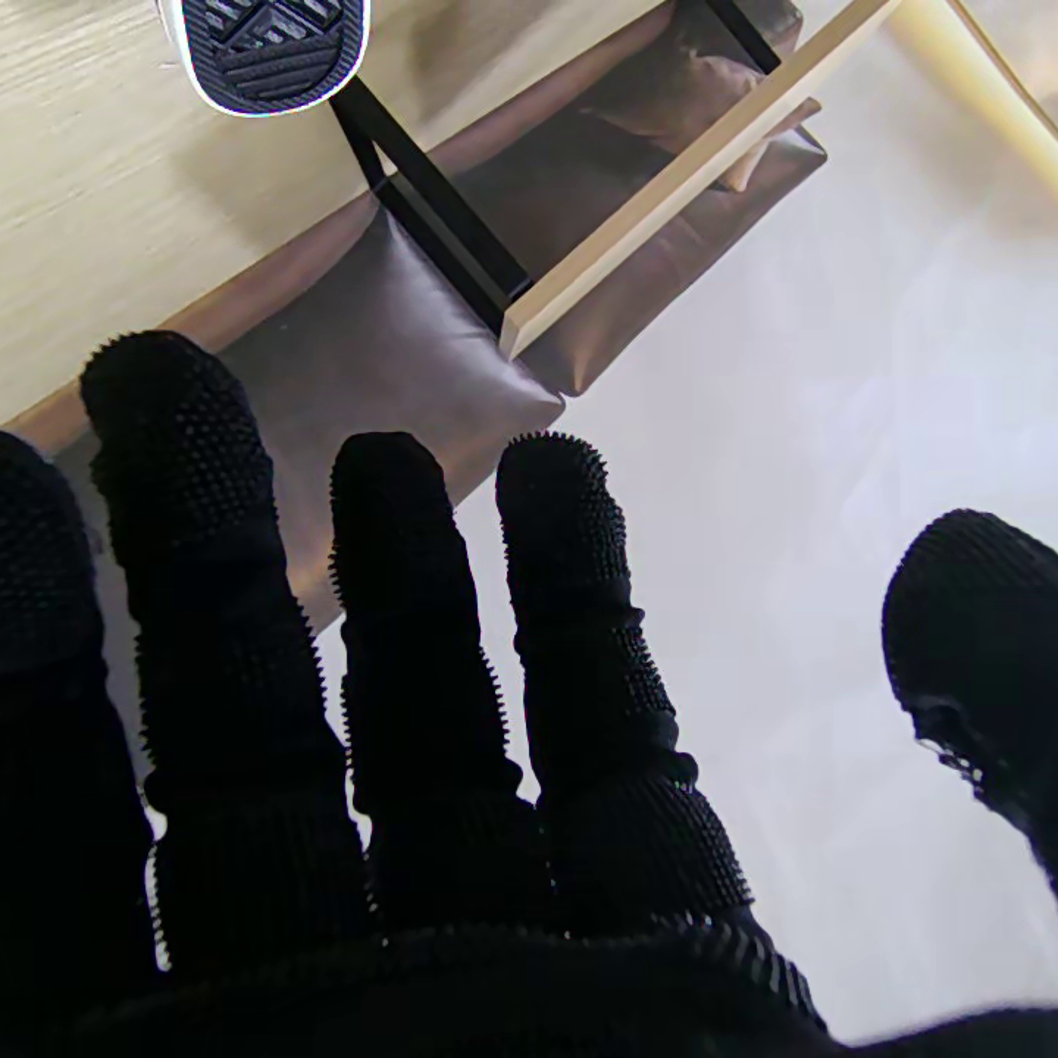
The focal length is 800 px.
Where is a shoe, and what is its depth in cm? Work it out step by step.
Pixel: (269, 49)
Endpoints: (181, 58), (362, 58)
Apparent span = 362 - 181 = 181 px
Real span ≈ 5.8 cm
Distance from the camera = focal length * real span / apparent span = 800 * 5.8 / 181 = 25.6 cm
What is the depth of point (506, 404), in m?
0.590
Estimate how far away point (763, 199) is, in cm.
69.9
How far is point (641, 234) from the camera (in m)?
0.443
